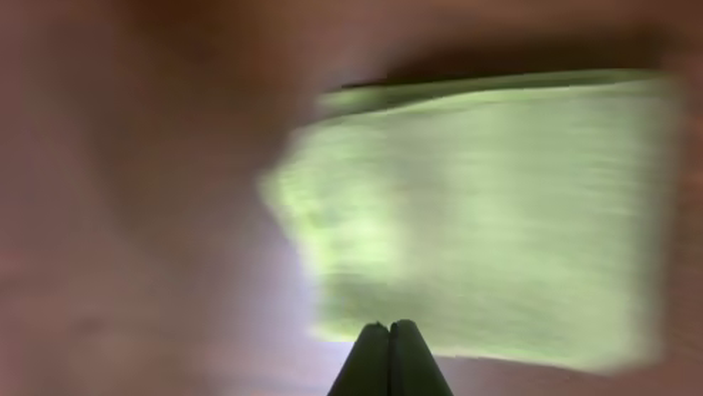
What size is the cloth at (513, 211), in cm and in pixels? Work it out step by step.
Real size ~ 19.7 cm
Endpoints: (271, 187), (663, 226)
Apparent size = sqrt((663 - 271)**2 + (226 - 187)**2) = 394 px
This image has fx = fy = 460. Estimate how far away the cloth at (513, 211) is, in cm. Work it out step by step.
Depth = focal length * real size / apparent size = 460 * 19.7 / 394 = 23.0 cm
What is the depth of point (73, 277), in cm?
31.9
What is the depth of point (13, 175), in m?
0.305
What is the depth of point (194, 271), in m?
0.289
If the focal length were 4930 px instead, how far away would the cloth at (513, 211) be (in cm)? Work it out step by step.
Depth = focal length * real size / apparent size = 4930 * 19.7 / 394 = 246.5 cm
